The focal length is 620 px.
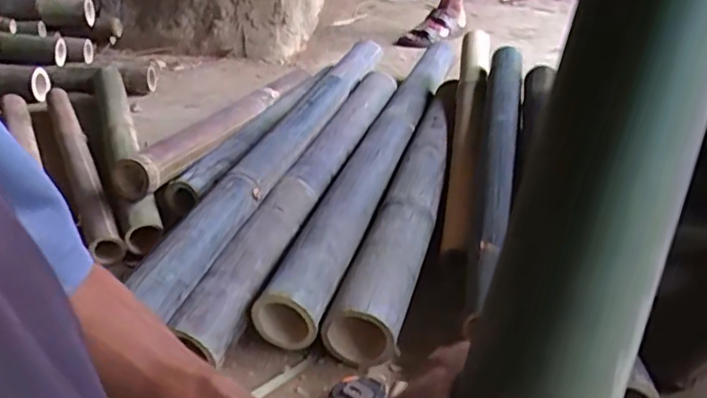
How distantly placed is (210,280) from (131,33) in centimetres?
132.6

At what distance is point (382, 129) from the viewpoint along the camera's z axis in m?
1.04

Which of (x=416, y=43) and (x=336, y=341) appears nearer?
(x=336, y=341)

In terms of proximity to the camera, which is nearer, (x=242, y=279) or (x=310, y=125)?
(x=242, y=279)

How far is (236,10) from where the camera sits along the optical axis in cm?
174.2

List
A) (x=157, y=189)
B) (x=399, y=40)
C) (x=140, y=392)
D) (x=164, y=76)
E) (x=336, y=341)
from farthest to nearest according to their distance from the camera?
(x=399, y=40)
(x=164, y=76)
(x=157, y=189)
(x=336, y=341)
(x=140, y=392)

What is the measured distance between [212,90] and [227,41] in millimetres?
307

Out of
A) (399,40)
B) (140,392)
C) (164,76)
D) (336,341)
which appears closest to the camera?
(140,392)

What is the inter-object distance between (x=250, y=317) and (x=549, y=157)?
51.2cm

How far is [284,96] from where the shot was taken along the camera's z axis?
1.26 m

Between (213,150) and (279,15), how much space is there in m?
0.87

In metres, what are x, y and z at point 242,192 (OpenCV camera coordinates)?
(-0.146, -0.009, 0.810)

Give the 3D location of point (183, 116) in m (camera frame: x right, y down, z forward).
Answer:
(-0.361, -0.175, 1.314)

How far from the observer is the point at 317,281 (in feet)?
2.35

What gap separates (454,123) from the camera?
1.27m

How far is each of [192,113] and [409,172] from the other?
612mm

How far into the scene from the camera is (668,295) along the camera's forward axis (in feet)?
2.23

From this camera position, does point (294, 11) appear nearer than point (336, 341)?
No

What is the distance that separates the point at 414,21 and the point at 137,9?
33.97 inches

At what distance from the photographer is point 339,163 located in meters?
1.00

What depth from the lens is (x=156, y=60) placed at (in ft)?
5.51

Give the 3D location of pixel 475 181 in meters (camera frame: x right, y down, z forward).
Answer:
(0.251, -0.036, 1.272)

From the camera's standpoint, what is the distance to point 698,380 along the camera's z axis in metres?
0.61
